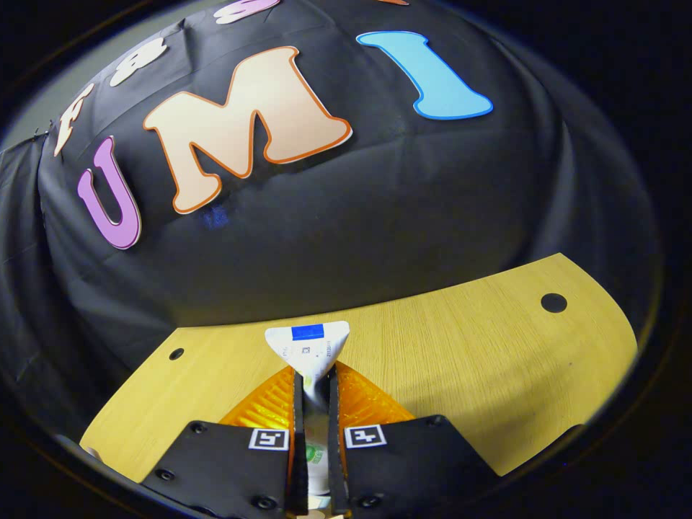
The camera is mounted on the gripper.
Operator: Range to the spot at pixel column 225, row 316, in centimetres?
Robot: About 50.9 cm.
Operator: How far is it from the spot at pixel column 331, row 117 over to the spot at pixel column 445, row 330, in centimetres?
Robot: About 41.4 cm.
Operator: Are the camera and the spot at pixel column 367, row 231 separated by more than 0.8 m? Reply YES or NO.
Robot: NO
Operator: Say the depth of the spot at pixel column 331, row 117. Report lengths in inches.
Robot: It's roughly 11.8 in from the lens.
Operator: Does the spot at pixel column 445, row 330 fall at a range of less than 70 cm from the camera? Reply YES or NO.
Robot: YES
